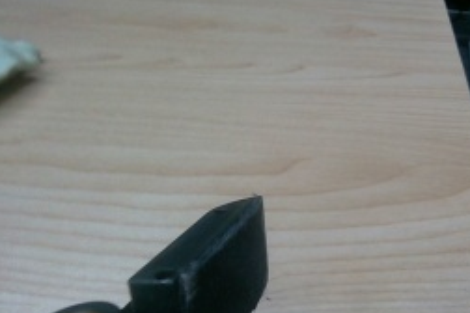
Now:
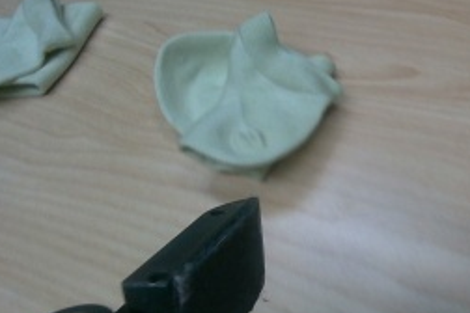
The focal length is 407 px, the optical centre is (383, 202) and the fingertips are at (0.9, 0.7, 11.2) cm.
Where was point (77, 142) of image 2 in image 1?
out of view
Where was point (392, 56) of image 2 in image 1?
[101, 49]
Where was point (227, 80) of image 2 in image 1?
out of view
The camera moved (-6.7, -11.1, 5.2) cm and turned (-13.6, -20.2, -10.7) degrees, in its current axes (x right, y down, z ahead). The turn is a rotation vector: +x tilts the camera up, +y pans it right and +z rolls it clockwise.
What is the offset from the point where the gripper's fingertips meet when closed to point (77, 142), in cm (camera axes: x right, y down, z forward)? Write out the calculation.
Same point in image 1: out of view, so can't triangulate
Depth ≈ 21.1 cm
Right of the camera ≈ -16.1 cm
Down from the camera ≈ -3.2 cm
Offset = (right, down, depth) − fingertips = (-16.1, -3.2, 21.1) − (0.9, 0.7, 11.2) = (-17.0, -3.9, 9.9) cm
Between the fingers? no
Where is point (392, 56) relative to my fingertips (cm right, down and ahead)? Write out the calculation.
Same point in image 1: (101, 49)
Lens distortion: small
Corrected for the turn = (101, 49) rotated by (13.6, 20.2, 10.7) degrees = (295, -77)
Disparity in y = -77 − 56 = -133 px
Pixels from centre = -77 − 202 = -279 px
Depth = (focal length × move down − pixels from centre × move ahead) ÷ disparity = (407 × (-11.1) − (-279) × 5.2) ÷ (-133) = (-4517.7 − (-1450.8)) ÷ (-133) = -3066.9 ÷ (-133) = 23.1 cm
Right of the camera = (x − centre x) × depth ÷ focal length = (392 − 383) × 23.1 ÷ 407 = 0.5 cm
Down from the camera = (y − centre y) × depth ÷ focal length = (56 − 202) × 23.1 ÷ 407 = -8.3 cm
Offset = (right, down, depth) − fingertips = (0.5, -8.3, 23.1) − (0.9, 0.7, 11.2) = (-0.4, -9.0, 11.9) cm
Between the fingers? no
